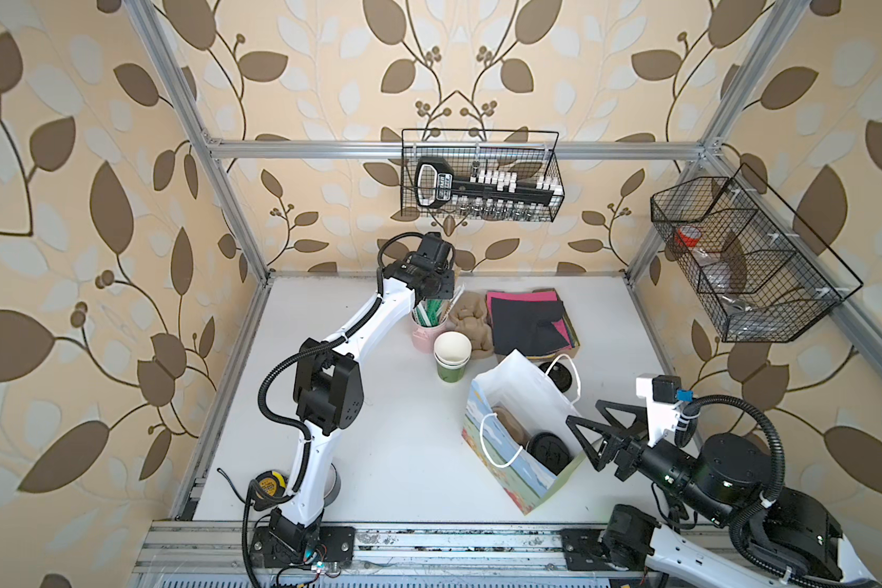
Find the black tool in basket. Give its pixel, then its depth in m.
(435, 184), 0.855 m
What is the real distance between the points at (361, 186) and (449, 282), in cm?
38.8
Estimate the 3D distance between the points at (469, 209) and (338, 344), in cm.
49.3
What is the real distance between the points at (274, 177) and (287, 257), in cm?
27.2
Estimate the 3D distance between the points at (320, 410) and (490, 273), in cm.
81.1
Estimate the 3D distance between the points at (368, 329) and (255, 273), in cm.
79.4
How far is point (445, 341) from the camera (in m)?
0.926
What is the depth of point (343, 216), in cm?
109.9
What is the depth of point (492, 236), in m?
1.155
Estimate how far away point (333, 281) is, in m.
1.225
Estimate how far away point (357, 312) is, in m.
0.619
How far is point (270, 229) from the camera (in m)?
1.135
